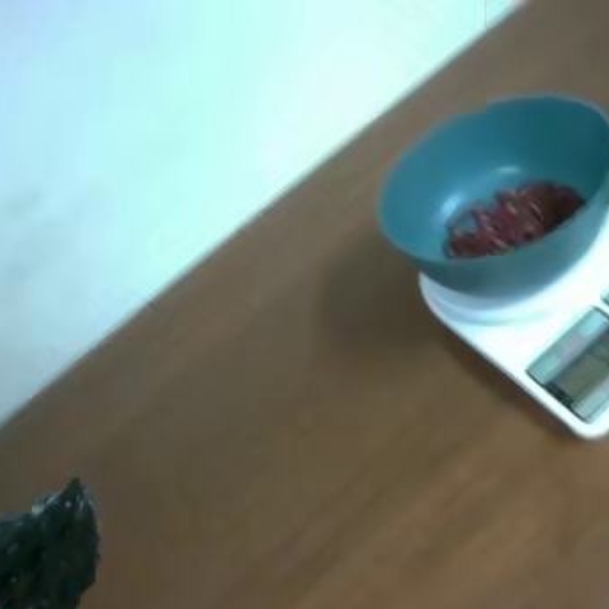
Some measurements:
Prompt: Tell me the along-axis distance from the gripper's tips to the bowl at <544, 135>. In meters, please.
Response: 0.39 m

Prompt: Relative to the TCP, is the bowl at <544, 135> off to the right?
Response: Yes

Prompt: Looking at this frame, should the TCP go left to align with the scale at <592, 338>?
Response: No

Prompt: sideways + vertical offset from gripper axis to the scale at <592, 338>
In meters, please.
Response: Right 0.15 m, down 0.11 m

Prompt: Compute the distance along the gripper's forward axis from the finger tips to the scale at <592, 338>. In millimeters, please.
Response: 269 mm

